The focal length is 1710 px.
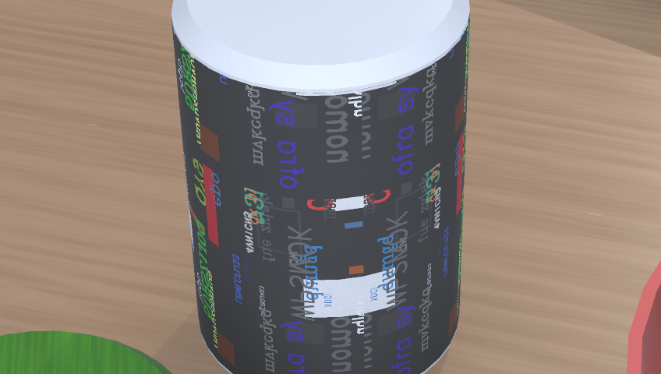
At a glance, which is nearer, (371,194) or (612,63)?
(371,194)

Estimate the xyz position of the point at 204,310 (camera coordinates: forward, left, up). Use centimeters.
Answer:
(46.6, 3.4, -3.4)

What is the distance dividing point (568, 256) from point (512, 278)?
0.020 meters

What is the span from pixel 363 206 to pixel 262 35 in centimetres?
4.9

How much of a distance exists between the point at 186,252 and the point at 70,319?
0.140ft

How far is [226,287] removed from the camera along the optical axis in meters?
0.447

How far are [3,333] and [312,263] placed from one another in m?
0.110

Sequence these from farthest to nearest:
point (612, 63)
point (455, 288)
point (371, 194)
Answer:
point (612, 63), point (455, 288), point (371, 194)

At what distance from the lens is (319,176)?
41.1 centimetres

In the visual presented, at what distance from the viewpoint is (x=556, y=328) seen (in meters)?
0.485

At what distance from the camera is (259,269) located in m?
0.434

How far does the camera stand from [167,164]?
0.550 metres

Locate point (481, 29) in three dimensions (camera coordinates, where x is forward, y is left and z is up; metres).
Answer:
(0.609, -0.054, 0.056)

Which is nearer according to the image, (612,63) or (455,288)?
(455,288)

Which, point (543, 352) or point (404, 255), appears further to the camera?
point (543, 352)

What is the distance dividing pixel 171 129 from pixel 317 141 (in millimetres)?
168

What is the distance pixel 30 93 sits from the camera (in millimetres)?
583

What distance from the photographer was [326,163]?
409mm

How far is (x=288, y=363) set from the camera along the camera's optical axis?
451mm

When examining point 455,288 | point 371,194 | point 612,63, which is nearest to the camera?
point 371,194

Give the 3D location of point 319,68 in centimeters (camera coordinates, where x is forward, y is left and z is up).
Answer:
(39.6, 0.2, 2.7)

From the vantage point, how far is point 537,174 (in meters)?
0.542

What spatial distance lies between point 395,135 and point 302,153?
0.075ft
